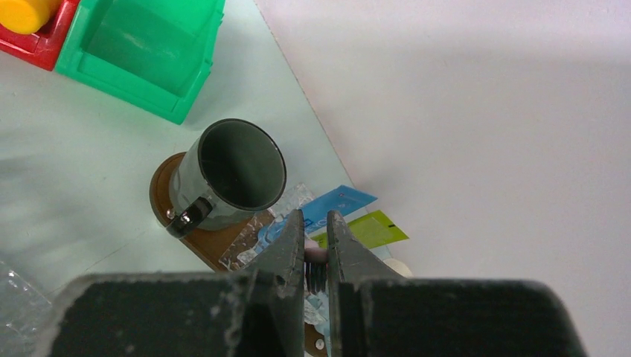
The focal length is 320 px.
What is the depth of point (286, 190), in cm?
45.5
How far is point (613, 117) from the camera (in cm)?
36.2
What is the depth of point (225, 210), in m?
0.270
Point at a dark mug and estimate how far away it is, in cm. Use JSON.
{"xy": [228, 178], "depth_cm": 35.8}
